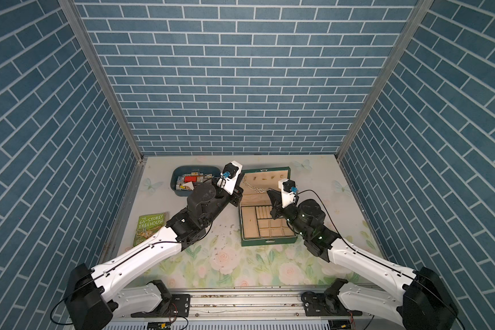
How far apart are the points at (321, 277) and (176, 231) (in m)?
0.63
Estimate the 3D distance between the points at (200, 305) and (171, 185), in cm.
52.5
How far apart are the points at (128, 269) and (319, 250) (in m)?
0.49
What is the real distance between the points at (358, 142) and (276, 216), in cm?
70.9
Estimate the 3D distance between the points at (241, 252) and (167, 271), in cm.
30.2
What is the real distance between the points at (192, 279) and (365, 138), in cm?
103.3
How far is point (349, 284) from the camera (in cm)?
65.4
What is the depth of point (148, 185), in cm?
110.2
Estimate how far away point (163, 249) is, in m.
0.48
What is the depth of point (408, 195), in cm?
78.3
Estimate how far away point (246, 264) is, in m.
0.85
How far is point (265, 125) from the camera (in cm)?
110.1
